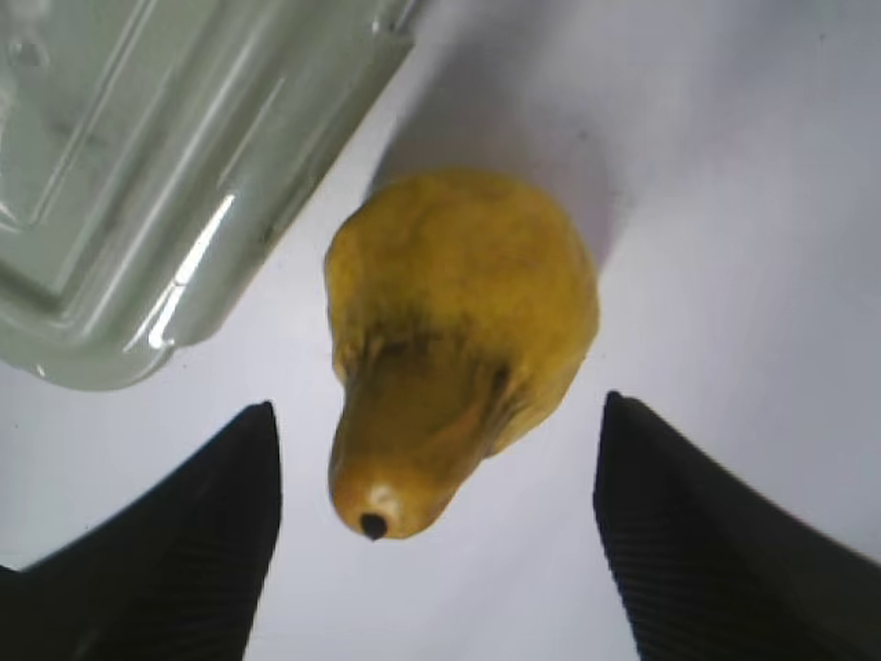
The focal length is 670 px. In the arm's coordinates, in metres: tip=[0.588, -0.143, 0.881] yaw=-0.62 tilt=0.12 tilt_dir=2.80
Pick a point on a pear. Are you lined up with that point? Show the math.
Pear: pixel (468, 303)
Going straight down, the gripper lands at: (437, 443)
Offset right in the picture ≈ 0.004 m
Offset up in the picture ≈ 0.017 m
Picture right, in the arm's axes = (cos(yaw), sin(yaw)) = (cos(-0.62), sin(-0.62)) = (0.814, -0.581)
Picture up, in the arm's axes = (-sin(yaw), cos(yaw)) = (0.581, 0.814)
Move = offset right × picture right + offset up × picture up = 0.004 × (0.814, -0.581) + 0.017 × (0.581, 0.814) = (0.013, 0.012) m
New position = tip + move = (0.588, -0.143) + (0.013, 0.012) = (0.601, -0.131) m
Length of the move = √(0.013² + 0.012²) = 0.018 m
Lined up (within 0.02 m)? 0.018 < 0.02, so yes
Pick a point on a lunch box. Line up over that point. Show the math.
Lunch box: pixel (152, 178)
Going straight down, the gripper lands at: (437, 443)
Offset right in the picture ≈ -0.059 m
Offset up in the picture ≈ 0.039 m
Picture right, in the arm's axes = (cos(yaw), sin(yaw)) = (cos(-0.62), sin(-0.62)) = (0.814, -0.581)
Picture up, in the arm's axes = (-sin(yaw), cos(yaw)) = (0.581, 0.814)
Move = offset right × picture right + offset up × picture up = -0.059 × (0.814, -0.581) + 0.039 × (0.581, 0.814) = (-0.025, 0.066) m
New position = tip + move = (0.588, -0.143) + (-0.025, 0.066) = (0.563, -0.077) m
Length of the move = √((-0.025)² + 0.066²) = 0.071 m
Lined up before moving (within 0.02 m)? 0.071 ≥ 0.02, so no
